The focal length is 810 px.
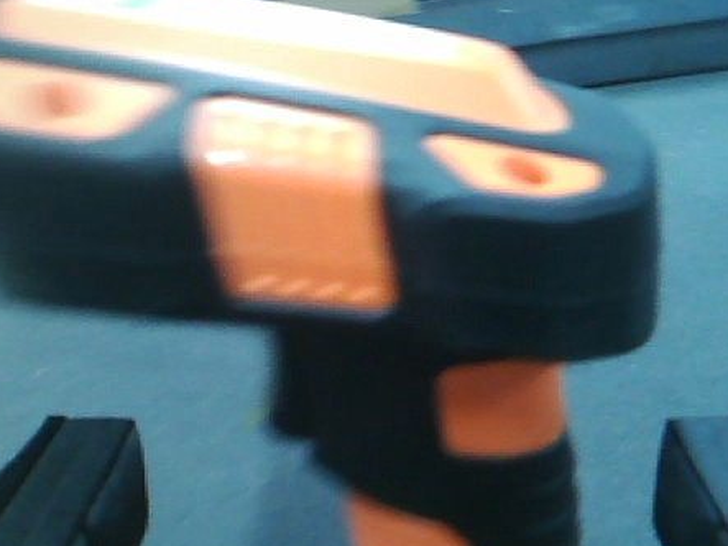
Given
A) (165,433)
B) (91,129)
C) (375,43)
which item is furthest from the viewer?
(165,433)

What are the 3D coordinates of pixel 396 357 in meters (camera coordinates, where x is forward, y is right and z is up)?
(0.129, 0.005, -0.013)

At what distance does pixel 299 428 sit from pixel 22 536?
6.3cm

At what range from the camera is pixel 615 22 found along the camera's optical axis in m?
0.636

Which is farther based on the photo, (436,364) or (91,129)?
(436,364)

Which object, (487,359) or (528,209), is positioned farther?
(487,359)

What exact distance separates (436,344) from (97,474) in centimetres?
4.5

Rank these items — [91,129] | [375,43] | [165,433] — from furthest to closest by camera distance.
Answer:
[165,433] > [375,43] > [91,129]

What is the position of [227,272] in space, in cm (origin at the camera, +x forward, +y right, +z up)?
(10.6, -1.7, 0.0)

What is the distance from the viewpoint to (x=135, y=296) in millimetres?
107

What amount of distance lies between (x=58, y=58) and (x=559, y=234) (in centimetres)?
6.9

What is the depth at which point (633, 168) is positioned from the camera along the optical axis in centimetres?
11.2

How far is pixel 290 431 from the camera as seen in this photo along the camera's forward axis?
0.142 meters

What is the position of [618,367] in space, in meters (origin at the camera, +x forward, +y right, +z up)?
(0.329, 0.104, -0.038)

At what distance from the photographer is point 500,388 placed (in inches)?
5.23

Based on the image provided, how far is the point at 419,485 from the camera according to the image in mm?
142

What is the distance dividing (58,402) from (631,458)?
0.245 metres

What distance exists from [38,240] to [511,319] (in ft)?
0.202

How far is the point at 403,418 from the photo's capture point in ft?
0.444

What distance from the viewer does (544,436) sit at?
142 millimetres

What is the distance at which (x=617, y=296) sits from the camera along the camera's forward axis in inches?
4.36

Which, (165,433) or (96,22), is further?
(165,433)

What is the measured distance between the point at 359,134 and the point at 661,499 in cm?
6.2
